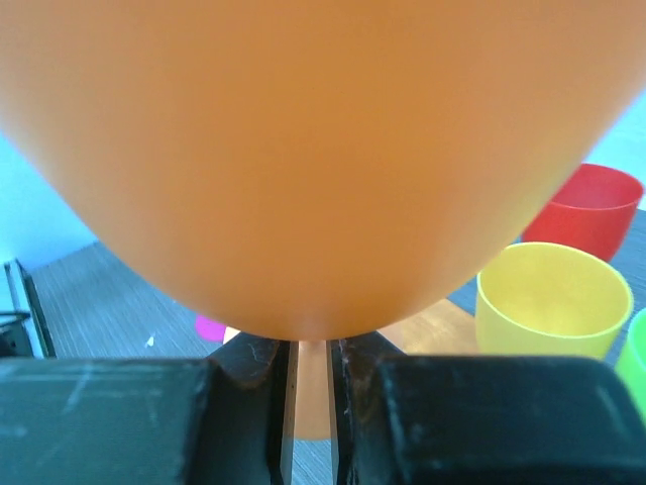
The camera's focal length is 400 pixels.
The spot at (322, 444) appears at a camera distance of 35.2 cm.
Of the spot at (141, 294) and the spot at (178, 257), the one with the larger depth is the spot at (141, 294).
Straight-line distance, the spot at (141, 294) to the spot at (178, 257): 55.5 cm.
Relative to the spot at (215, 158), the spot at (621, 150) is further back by 50.3 cm.
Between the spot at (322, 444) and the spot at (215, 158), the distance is 35.7 cm.
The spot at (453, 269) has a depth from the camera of 6.7 cm.
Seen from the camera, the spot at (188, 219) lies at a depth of 5.6 cm.
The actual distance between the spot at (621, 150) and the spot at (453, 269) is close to 64.5 cm.
